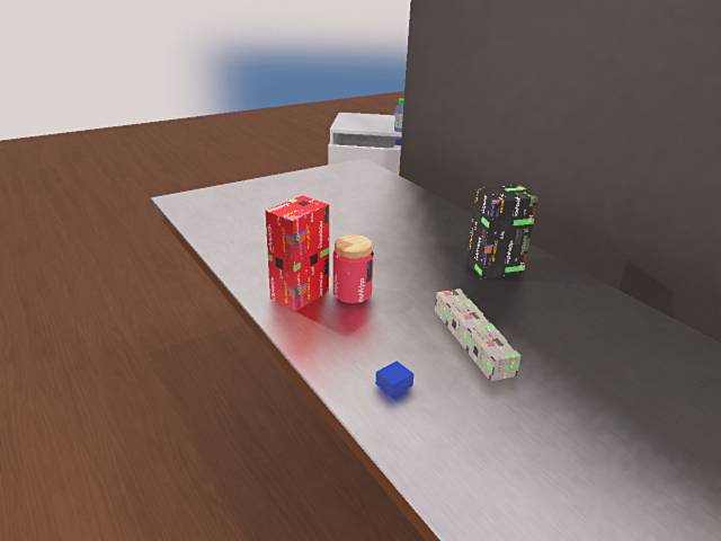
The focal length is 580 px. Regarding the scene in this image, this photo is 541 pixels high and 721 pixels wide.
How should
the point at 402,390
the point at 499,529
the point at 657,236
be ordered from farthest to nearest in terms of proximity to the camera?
1. the point at 657,236
2. the point at 402,390
3. the point at 499,529

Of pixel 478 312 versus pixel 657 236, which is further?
pixel 657 236

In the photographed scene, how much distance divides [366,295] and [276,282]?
0.16 meters

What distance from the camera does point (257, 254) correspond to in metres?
1.18

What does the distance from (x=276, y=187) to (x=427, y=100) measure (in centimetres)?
50.1

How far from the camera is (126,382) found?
2.12 m

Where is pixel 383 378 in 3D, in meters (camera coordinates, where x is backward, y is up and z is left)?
(-0.819, -0.152, -0.033)

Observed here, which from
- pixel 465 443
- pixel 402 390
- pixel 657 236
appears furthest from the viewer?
pixel 657 236

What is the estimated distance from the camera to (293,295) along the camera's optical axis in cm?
98.5

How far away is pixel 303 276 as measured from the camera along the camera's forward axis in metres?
0.98

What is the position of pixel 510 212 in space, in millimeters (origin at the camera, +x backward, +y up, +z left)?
(-1059, 106, -274)

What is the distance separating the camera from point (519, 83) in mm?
1343

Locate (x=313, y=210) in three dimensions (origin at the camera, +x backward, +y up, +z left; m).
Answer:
(-0.951, 0.099, 0.077)

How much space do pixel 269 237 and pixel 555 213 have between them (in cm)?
72.1

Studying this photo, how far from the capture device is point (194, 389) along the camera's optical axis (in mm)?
2096

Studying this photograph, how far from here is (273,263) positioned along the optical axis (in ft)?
3.23

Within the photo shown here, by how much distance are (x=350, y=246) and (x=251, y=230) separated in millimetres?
362

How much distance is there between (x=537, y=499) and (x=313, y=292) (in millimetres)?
506

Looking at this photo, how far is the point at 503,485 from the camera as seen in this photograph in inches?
27.18

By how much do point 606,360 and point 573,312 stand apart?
13.3 centimetres

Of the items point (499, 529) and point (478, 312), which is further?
point (478, 312)

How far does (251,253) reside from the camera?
117.9 cm

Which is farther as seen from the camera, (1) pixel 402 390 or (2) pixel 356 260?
(2) pixel 356 260
